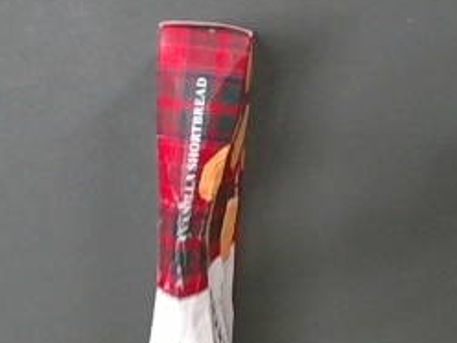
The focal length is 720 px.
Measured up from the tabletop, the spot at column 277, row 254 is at 0.00 metres.
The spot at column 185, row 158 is 0.11 metres above the tabletop.
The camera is 0.42 metres above the tabletop.
